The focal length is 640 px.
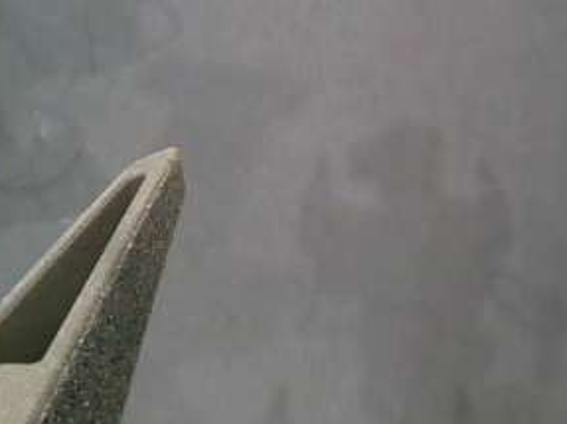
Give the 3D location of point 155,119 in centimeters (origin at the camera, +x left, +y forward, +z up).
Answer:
(8.1, 43.0, 6.1)

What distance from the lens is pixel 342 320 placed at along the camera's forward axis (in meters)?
0.38

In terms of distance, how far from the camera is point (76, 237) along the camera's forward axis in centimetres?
10.1

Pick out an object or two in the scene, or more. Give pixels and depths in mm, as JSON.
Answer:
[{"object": "black mat", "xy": [475, 79], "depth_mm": 421}]

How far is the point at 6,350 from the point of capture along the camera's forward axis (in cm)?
8.7

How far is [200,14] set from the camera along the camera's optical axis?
0.45 metres

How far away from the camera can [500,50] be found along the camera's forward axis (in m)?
0.43

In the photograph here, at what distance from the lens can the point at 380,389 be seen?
36.6 centimetres

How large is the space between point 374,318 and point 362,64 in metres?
0.17

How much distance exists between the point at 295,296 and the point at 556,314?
157 millimetres

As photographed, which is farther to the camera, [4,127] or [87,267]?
[4,127]

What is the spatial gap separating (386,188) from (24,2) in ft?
0.93

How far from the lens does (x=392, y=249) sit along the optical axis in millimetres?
390

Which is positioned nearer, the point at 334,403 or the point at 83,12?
the point at 334,403

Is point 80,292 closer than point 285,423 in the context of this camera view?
Yes

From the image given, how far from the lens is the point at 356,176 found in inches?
16.01

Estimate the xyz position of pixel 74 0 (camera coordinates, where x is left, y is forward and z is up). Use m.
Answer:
(0.143, 0.463, 0.147)

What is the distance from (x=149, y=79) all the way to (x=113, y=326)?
14.37 inches
